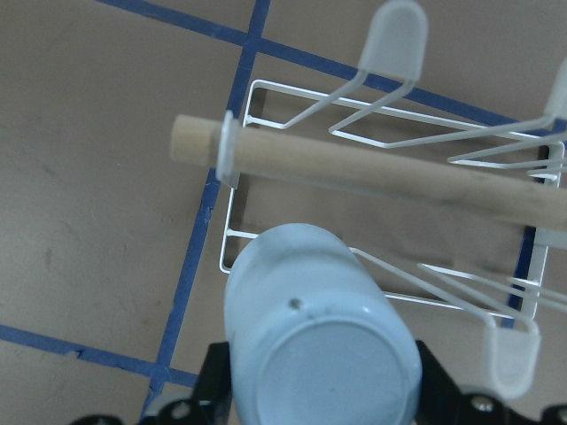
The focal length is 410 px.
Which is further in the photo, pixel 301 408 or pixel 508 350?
pixel 508 350

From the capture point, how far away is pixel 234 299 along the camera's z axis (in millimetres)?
160

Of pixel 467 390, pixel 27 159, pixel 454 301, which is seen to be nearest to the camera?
pixel 467 390

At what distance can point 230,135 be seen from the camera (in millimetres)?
112

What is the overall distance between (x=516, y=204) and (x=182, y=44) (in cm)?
24.0

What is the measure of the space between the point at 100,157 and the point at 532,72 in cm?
31.5

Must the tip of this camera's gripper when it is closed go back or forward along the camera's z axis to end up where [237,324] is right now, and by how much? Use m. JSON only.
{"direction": "back", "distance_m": 0.020}

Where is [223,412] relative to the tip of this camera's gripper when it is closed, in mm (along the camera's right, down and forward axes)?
(-32, 7, -27)

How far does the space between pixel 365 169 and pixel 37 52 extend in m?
0.26

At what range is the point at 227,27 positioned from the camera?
284mm

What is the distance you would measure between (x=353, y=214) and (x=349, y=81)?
0.309 feet

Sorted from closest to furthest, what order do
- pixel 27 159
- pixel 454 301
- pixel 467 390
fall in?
pixel 467 390, pixel 27 159, pixel 454 301

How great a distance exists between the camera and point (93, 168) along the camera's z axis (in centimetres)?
27.9

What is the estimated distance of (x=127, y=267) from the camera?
283mm

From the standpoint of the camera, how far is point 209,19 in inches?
11.14

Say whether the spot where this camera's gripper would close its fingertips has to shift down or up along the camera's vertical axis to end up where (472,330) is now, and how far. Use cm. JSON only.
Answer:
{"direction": "down", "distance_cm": 2.9}

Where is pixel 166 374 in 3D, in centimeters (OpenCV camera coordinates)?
(-8.2, 11.3, 28.7)

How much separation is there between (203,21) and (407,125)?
6.31 inches

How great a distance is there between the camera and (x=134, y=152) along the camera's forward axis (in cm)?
28.1

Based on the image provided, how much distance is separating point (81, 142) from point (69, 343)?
0.14 metres

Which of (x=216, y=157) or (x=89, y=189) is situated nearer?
(x=216, y=157)

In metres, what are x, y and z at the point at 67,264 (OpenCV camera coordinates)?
(-0.148, 0.035, 0.280)

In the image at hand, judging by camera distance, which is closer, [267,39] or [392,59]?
[392,59]

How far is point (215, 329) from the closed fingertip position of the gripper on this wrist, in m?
0.14

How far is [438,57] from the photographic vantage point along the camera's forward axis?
0.972 feet

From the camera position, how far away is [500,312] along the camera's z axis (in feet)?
0.99

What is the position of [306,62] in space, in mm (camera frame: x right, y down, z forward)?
(15, -105, 289)
